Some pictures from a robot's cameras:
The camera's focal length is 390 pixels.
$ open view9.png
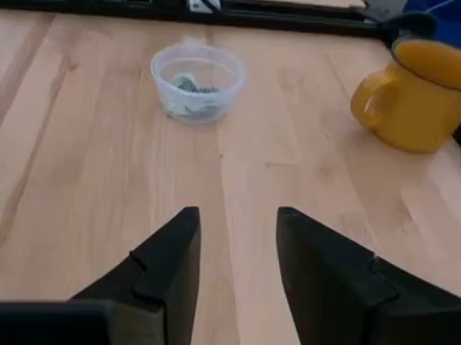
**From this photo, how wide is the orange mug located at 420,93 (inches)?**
3.9 in

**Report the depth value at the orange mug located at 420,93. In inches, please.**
15.8 in

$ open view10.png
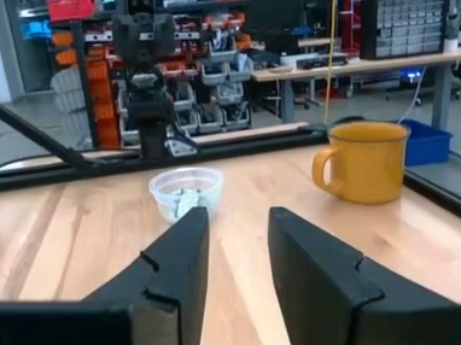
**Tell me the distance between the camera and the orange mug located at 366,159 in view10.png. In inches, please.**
20.4 in

